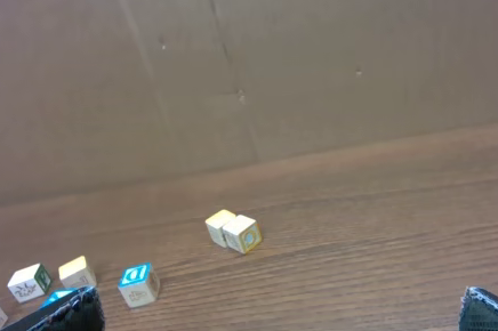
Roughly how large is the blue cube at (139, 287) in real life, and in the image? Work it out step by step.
Actual size ~ 4.4 cm
Edge pixels: (130, 267), (147, 304)
Size in the image = sqrt((147 - 130)**2 + (304 - 267)**2) = 41 px
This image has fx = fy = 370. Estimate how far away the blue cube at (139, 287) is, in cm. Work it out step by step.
Distance = focal length * actual size / size in the image = 370 * 4.4 / 41 = 39.7 cm
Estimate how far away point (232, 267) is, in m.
0.412
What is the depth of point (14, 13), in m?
0.605
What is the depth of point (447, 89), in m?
0.553
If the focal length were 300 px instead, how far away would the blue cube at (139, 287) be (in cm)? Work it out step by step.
Distance = focal length * actual size / size in the image = 300 * 4.4 / 41 = 32.2 cm
